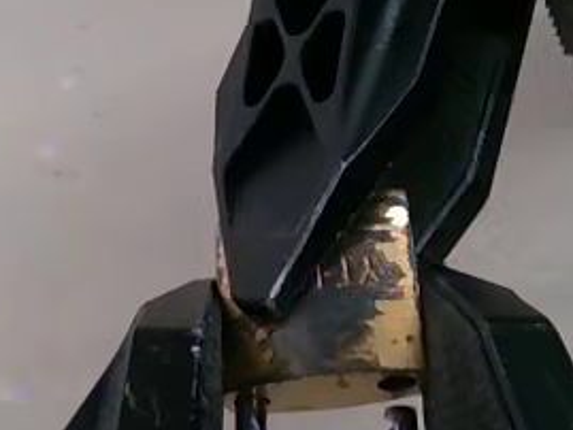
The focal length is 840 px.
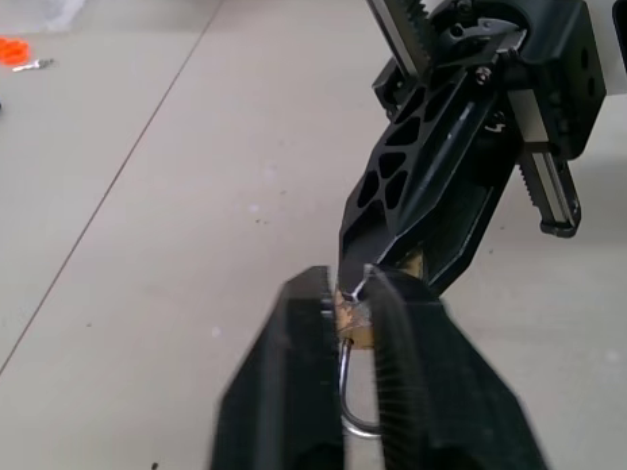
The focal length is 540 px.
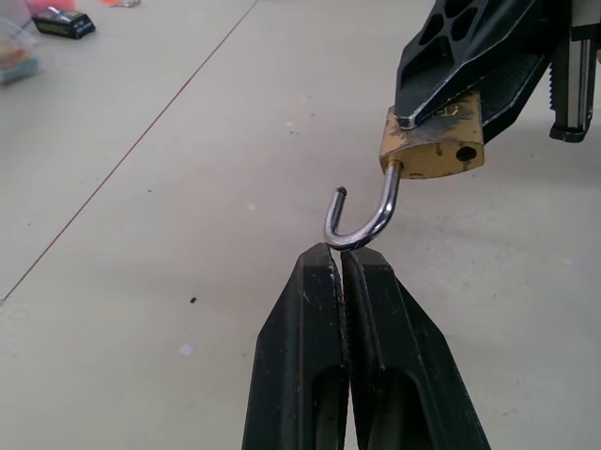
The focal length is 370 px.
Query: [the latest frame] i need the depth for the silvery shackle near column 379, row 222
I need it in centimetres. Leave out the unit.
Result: 9.5
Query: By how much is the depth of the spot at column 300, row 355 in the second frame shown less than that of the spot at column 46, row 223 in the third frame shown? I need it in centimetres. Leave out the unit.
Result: 13.5
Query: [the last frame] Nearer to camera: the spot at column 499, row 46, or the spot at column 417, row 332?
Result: spot at column 417, row 332
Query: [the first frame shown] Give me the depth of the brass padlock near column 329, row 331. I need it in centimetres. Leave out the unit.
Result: 9.1
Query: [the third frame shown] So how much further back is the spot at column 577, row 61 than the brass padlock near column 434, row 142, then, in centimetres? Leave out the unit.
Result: 2.1
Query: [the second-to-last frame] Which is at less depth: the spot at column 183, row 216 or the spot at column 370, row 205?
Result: spot at column 370, row 205
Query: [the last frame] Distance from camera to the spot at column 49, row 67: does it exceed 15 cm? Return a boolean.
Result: True
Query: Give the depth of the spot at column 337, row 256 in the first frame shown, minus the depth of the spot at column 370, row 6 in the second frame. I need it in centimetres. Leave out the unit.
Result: -4.6
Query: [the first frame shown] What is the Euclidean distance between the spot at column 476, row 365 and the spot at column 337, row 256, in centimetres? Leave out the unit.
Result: 2.6
